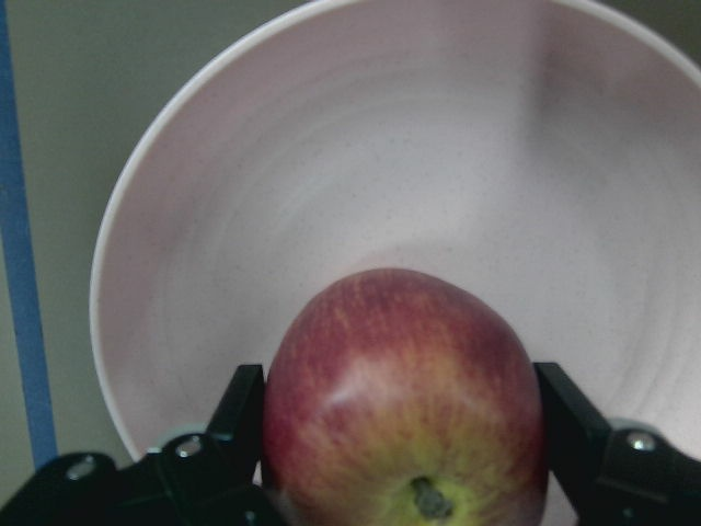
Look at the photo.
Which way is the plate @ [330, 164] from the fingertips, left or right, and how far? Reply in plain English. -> Roughly 0.02 m to the left for the plate @ [330, 164].
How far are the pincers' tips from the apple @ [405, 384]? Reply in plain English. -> approx 0.06 m
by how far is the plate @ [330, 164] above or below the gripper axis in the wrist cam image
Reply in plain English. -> A correction of 0.07 m up.
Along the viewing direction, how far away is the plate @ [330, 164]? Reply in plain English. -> Roughly 0.15 m from the viewpoint.
